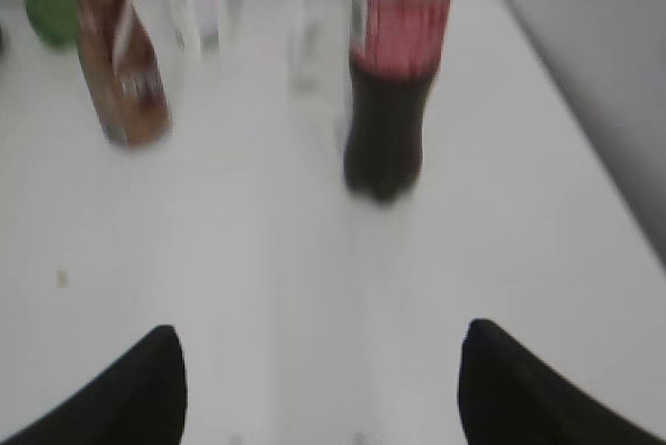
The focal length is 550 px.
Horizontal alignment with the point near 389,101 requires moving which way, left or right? Right
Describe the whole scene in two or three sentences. A pale, mostly empty surface fills the view, with a few blurry items standing near the top edge, including a dark bottle with a red upper part and a brown object to its left. A bit of green shows in the top left corner. Two dark gripper fingers reach in from the bottom.
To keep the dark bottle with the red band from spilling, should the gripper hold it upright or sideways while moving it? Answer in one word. Upright
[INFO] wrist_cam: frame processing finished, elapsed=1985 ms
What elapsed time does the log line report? The log line reports an elapsed time of 1985 ms.
